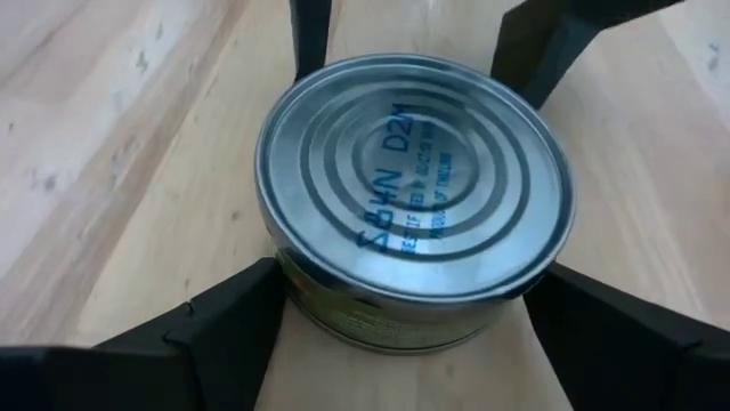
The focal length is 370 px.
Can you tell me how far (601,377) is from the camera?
2.92 inches

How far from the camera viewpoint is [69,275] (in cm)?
11.4

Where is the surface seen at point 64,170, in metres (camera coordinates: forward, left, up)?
(0.137, 0.114, 0.014)

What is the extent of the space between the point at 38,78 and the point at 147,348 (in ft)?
0.582

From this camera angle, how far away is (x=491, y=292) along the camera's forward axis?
0.074 metres

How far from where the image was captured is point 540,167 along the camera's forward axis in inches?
3.66

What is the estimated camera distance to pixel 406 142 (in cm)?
9.4

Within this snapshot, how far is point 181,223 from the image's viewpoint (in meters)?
0.129

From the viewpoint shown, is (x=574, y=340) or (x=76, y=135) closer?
(x=574, y=340)

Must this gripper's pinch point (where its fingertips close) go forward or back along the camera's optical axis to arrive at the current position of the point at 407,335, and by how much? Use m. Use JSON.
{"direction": "back", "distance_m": 0.020}

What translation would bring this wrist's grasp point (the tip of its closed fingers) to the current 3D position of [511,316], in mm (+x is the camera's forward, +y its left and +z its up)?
(12, -37, -18)

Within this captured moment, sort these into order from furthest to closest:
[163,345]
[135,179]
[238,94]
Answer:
[238,94] > [135,179] > [163,345]

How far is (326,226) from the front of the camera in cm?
7.9

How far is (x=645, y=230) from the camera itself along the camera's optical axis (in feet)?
0.496

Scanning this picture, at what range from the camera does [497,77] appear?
0.527 ft

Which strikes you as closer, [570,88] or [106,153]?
[106,153]

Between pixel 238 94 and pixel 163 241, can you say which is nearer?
pixel 163 241

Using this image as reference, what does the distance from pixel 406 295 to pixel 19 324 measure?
0.368 ft

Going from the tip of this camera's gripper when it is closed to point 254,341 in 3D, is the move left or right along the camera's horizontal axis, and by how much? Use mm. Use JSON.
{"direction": "left", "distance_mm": 36}

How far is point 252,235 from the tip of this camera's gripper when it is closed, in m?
0.055

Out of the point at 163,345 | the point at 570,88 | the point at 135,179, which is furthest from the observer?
the point at 570,88

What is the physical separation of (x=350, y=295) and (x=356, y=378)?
0.140 ft

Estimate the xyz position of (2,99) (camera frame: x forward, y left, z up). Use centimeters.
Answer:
(15.5, 15.4, 4.5)

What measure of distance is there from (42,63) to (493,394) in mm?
234

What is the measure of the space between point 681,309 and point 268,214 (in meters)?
0.147

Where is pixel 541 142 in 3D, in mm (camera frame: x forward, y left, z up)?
(98, -46, 17)

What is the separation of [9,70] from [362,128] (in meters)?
0.180
